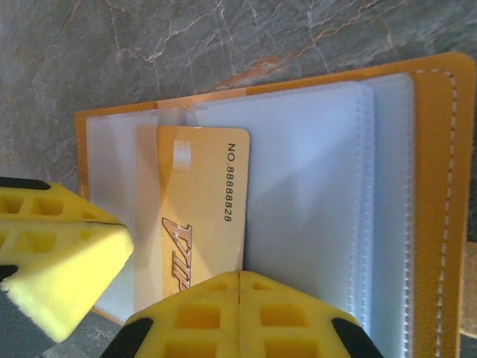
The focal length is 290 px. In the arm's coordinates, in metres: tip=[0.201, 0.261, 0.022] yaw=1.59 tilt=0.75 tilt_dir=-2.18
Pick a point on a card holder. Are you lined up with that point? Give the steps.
Card holder: pixel (447, 186)
Spot straight below the gripper: (252, 280)
Offset right in the picture ~ 0.053 m
Offset up in the picture ~ 0.034 m
Picture right, in the arm's axes = (cos(yaw), sin(yaw)) = (cos(1.59), sin(1.59)) = (-0.019, 1.000)
Picture up, in the arm's axes = (-sin(yaw), cos(yaw)) = (-1.000, -0.019)
Move = offset right * picture right + offset up * picture up = 0.053 * (-0.019, 1.000) + 0.034 * (-1.000, -0.019) = (-0.035, 0.052) m
New position = tip + move = (0.201, 0.261) + (-0.035, 0.052) = (0.166, 0.313) m
Distance to move = sqrt((-0.035)**2 + 0.052**2) = 0.063 m
Lined up (within 0.02 m)? 0.063 >= 0.02, so no
